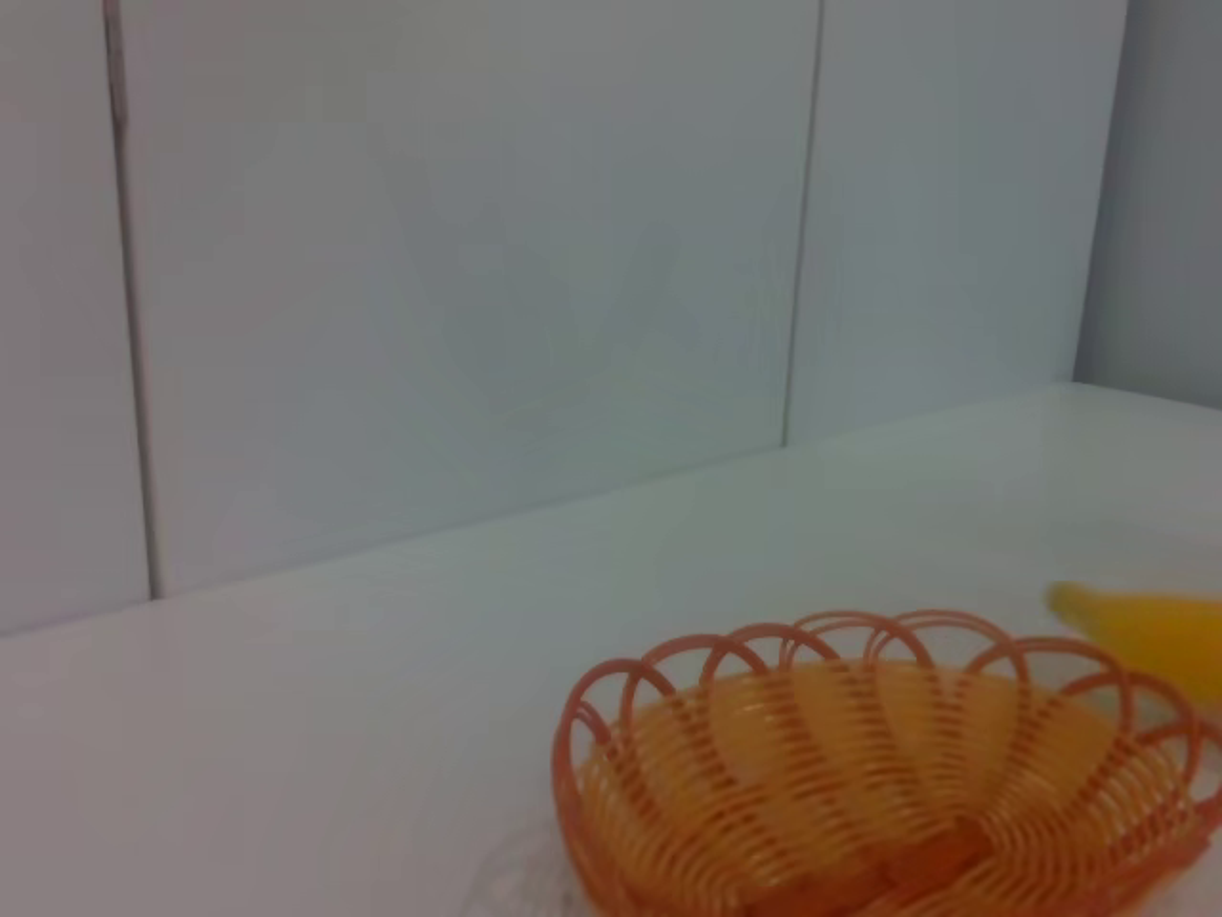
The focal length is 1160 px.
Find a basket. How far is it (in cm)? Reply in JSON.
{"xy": [821, 782], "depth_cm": 31.7}
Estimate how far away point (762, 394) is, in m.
0.684
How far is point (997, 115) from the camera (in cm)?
77.5
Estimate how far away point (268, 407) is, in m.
0.468
